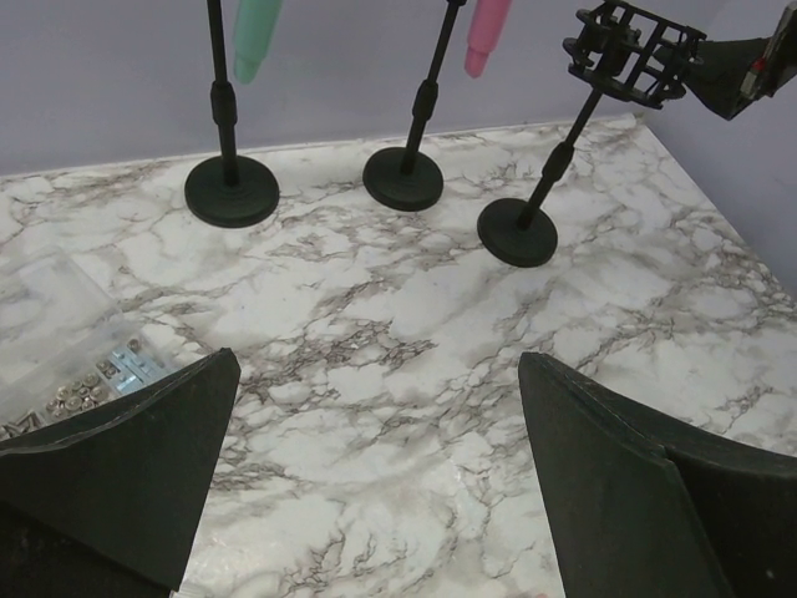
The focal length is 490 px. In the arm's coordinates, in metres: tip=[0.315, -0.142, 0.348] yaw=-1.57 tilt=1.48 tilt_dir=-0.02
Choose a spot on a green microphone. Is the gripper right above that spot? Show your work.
Green microphone: pixel (253, 44)
Spot straight below the gripper: (315, 541)
Gap right in the picture ≈ -0.101 m
Gap up in the picture ≈ 0.356 m
Picture right, in the arm's axes = (cos(yaw), sin(yaw)) = (cos(-1.57), sin(-1.57)) = (0.001, -1.000)
Picture up, in the arm's axes = (-sin(yaw), cos(yaw)) = (1.000, 0.001)
Move = gap right · picture right + gap up · picture up = -0.101 · (0.001, -1.000) + 0.356 · (1.000, 0.001) = (0.356, 0.101) m
New position = tip + move = (0.315, -0.142) + (0.356, 0.101) = (0.671, -0.041) m
Length of the move = √(0.356² + 0.101²) = 0.370 m
Lined up (within 0.02 m)? 0.370 ≥ 0.02, so no
